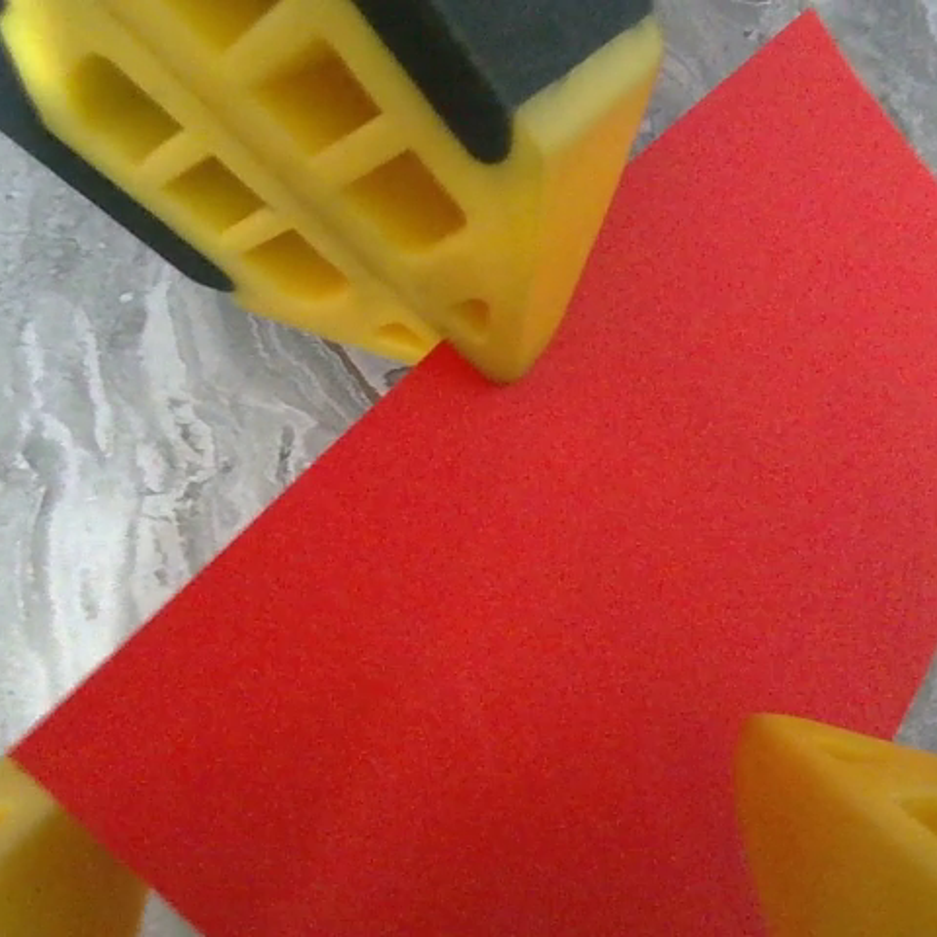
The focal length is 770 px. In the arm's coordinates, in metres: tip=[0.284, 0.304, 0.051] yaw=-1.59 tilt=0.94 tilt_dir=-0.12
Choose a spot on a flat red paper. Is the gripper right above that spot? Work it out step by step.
Flat red paper: pixel (598, 586)
Going straight down, the gripper lands at: (452, 758)
Gap right in the image ≈ 0.018 m
Gap up in the image ≈ 0.019 m
Image right, in the arm's axes = (cos(yaw), sin(yaw)) = (cos(-1.59), sin(-1.59)) = (-0.019, -1.000)
Image up, in the arm's axes = (-sin(yaw), cos(yaw)) = (1.000, -0.019)
Move = gap right × image right + gap up × image up = 0.018 × (-0.019, -1.000) + 0.019 × (1.000, -0.019) = (0.019, -0.018) m
Target = tip + move = (0.284, 0.304) + (0.019, -0.018) = (0.303, 0.286) m
Distance to move = √(0.019² + (-0.018)²) = 0.026 m
Lined up (within 0.02 m)? 0.026 ≥ 0.02, so no
